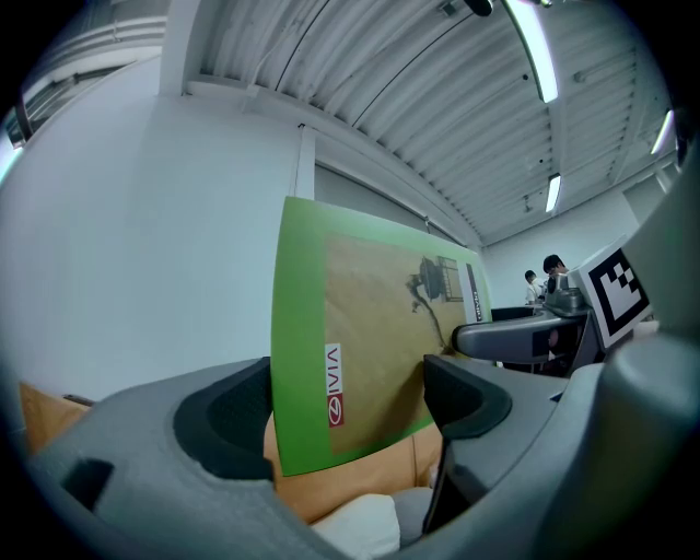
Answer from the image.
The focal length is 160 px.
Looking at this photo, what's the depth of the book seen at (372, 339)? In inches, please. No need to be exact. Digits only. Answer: 4
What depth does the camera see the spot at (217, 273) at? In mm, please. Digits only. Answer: 459
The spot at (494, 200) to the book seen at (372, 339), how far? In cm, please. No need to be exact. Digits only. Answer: 339
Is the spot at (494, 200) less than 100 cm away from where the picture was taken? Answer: No
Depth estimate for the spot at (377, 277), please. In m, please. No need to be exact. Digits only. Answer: 0.11
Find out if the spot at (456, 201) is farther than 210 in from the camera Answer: No
